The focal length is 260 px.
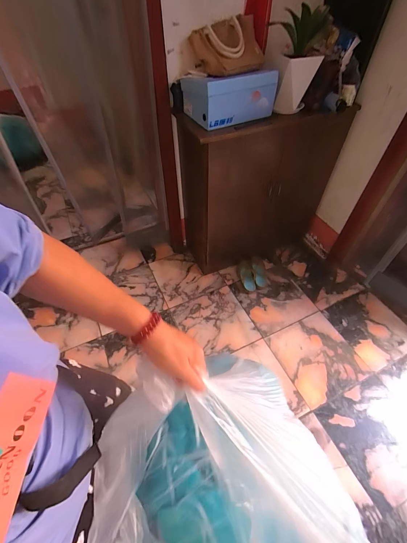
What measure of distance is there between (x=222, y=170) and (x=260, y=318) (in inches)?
32.53

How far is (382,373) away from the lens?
1.313m

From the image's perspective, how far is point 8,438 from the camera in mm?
223

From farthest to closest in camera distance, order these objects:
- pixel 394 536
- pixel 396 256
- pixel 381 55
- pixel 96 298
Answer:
pixel 396 256, pixel 381 55, pixel 394 536, pixel 96 298

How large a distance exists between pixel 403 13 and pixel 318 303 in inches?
51.91

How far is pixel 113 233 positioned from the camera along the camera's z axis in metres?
1.893

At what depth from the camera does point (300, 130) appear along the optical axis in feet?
3.883

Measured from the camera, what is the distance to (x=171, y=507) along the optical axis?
0.606 m

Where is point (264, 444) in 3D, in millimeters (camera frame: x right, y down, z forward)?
(107, 301, 452)

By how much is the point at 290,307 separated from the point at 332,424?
598mm

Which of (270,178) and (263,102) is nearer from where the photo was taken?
(263,102)

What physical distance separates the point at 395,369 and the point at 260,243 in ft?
3.200

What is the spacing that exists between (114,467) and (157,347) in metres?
0.303

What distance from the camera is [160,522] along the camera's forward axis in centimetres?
60.3

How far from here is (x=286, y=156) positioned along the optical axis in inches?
50.00

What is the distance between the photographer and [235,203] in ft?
4.679

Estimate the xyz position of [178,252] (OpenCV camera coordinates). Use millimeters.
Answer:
(-170, -133, 1775)

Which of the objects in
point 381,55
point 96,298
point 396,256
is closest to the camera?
point 96,298

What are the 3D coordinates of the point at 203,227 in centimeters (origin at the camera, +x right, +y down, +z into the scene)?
(0.1, -27.4, 161.1)

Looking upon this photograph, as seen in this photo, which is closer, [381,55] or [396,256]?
[381,55]

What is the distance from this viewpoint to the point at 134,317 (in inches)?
13.28

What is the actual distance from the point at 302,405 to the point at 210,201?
1.123 metres

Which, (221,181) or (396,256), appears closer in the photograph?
(221,181)
